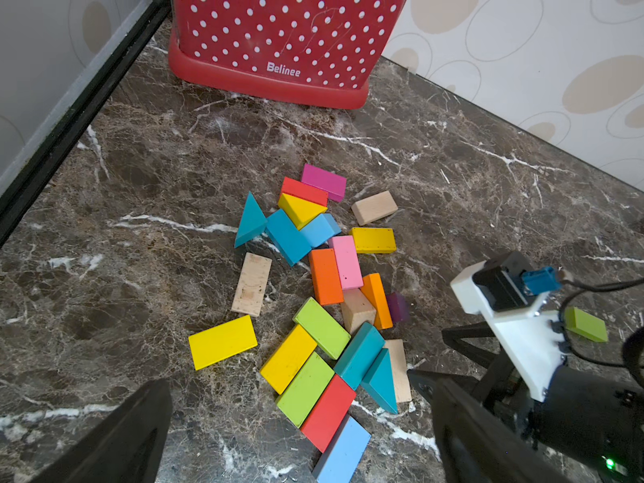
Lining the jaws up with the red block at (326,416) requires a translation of 3 centimetres right and 18 centimetres down.
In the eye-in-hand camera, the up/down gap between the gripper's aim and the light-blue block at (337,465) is 20 centimetres down.
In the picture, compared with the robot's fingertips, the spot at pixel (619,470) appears lower.
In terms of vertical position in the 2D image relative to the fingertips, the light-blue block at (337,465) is further down.
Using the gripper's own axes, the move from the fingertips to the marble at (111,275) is 18 centimetres left, 6 centimetres down and 16 centimetres forward.
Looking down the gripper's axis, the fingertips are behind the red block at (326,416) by 10 centimetres.
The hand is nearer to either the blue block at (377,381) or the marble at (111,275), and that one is the blue block.
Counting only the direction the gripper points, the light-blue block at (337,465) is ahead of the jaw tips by 8 centimetres.
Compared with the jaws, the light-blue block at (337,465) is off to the right.
